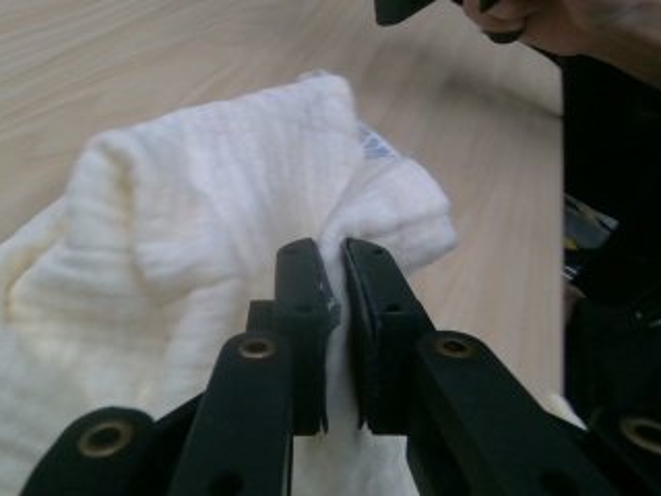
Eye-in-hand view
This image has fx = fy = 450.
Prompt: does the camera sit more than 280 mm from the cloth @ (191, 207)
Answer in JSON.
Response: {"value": false}

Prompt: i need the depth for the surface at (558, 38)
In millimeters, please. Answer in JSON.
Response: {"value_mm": 322}

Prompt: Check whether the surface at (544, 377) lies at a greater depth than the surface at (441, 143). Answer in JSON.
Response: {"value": false}

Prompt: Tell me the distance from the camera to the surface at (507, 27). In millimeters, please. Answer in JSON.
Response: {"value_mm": 314}

